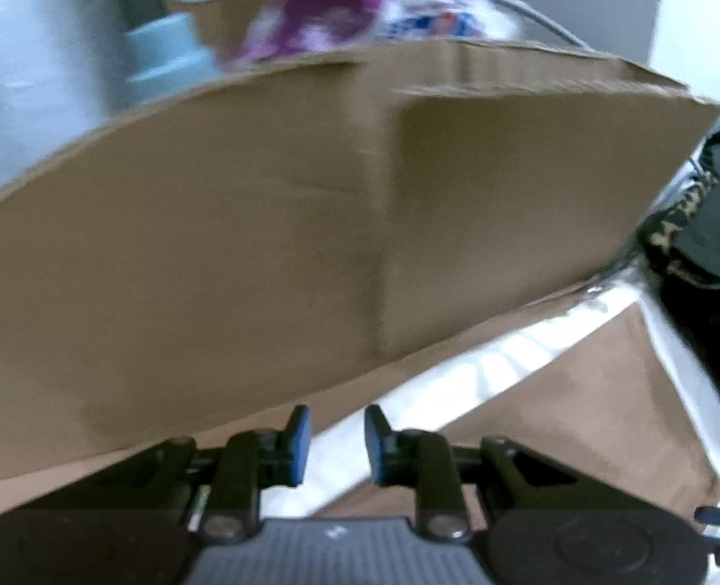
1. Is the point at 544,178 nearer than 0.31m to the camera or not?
yep
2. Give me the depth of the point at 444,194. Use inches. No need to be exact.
5in or so.
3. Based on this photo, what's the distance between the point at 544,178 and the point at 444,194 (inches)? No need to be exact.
It comes to 2in.
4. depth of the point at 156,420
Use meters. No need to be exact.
Approximately 0.21m.
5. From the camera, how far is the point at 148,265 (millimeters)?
It's 122mm away.
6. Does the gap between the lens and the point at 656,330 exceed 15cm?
yep
